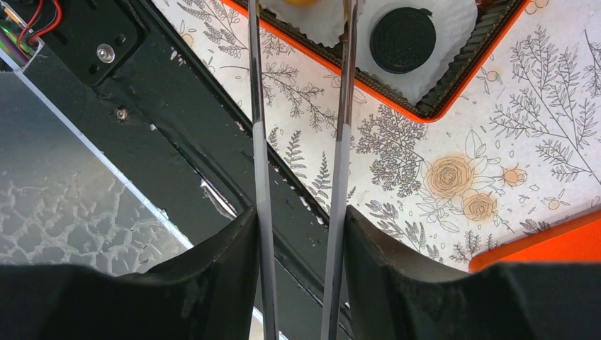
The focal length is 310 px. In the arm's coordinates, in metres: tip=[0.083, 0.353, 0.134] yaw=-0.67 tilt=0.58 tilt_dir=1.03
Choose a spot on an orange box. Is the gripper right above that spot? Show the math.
Orange box: pixel (476, 57)
Going straight down, the gripper lands at: (315, 151)
Error right in the picture ≈ 0.104 m
Error up in the picture ≈ 0.075 m
Picture right, in the arm's axes = (cos(yaw), sin(yaw)) = (cos(-0.67), sin(-0.67)) = (0.784, -0.621)
Picture up, in the arm's axes = (-sin(yaw), cos(yaw)) = (0.621, 0.784)
Move = error right * picture right + error up * picture up = 0.104 * (0.784, -0.621) + 0.075 * (0.621, 0.784) = (0.128, -0.006) m
Goal = tip + move = (0.083, 0.353) + (0.128, -0.006) = (0.211, 0.347) m
Length of the move = sqrt(0.128^2 + (-0.006)^2) = 0.128 m
Lined up (within 0.02 m)? 0.128 >= 0.02, so no
